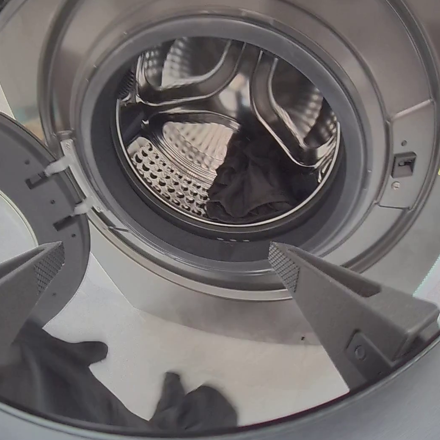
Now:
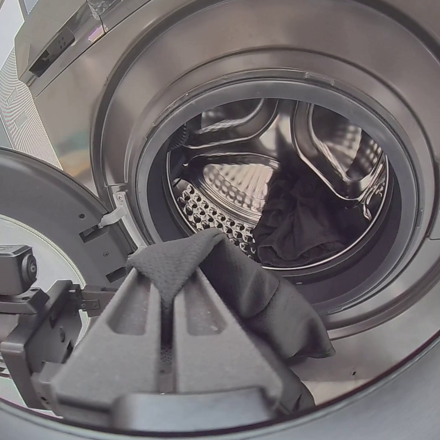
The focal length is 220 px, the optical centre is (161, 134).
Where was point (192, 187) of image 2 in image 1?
[151, 144]
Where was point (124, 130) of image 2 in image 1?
[68, 74]
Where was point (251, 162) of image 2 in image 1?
[213, 122]
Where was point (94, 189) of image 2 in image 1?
[42, 136]
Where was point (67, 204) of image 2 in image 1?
[13, 149]
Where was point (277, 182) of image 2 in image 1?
[234, 143]
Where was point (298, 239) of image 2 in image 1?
[247, 197]
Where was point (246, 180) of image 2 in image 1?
[206, 141]
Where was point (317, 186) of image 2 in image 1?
[271, 148]
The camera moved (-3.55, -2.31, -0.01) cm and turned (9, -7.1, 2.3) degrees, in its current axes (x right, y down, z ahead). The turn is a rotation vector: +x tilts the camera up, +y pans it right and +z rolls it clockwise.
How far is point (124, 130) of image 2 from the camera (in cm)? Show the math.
In image 1: (68, 74)
Lens distortion: too large to triangulate
Depth ≈ 26.3 cm
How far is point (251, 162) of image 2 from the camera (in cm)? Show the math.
In image 1: (213, 122)
Lens distortion: too large to triangulate
Depth ≈ 49.0 cm
